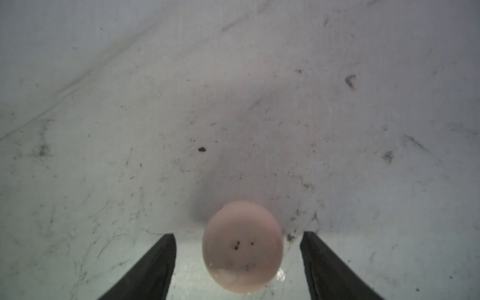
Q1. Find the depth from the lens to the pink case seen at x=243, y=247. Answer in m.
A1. 0.086

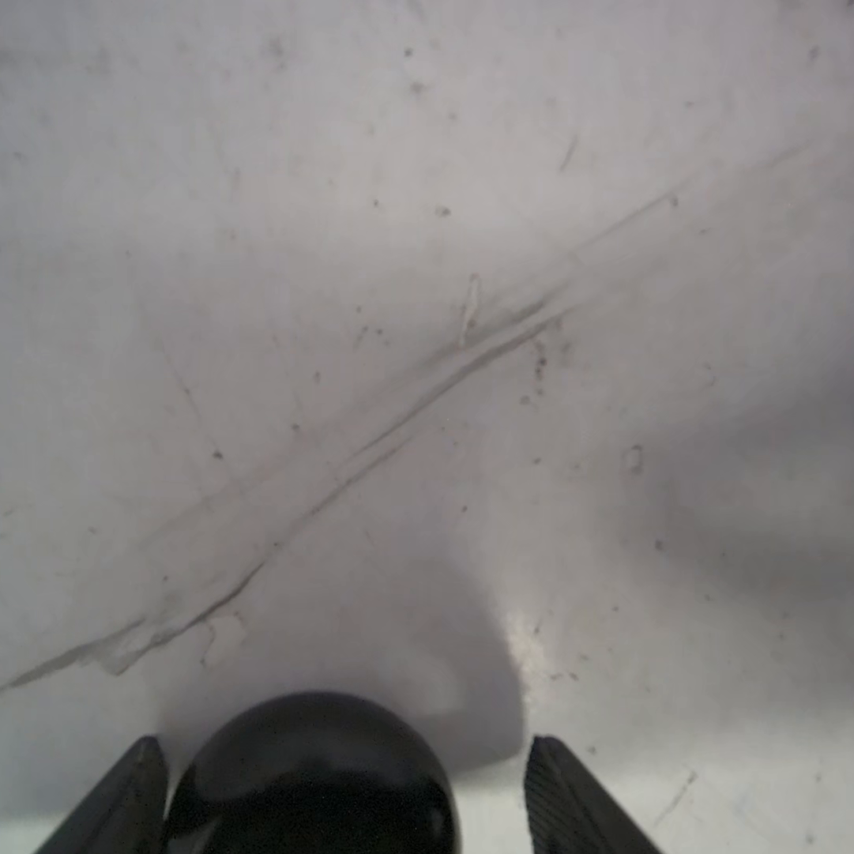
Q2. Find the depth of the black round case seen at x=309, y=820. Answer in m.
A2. 0.081

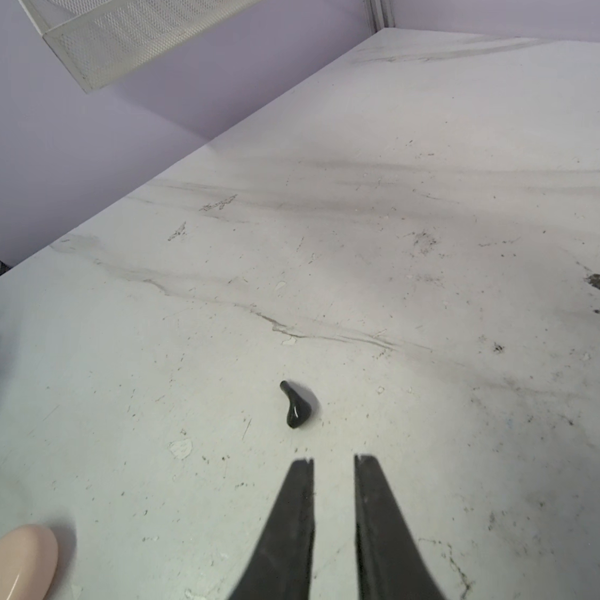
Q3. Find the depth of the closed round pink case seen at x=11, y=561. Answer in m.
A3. 0.199

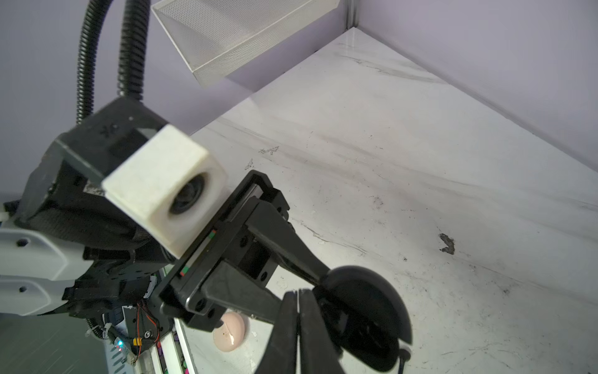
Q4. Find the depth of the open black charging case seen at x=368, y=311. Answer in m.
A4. 0.097

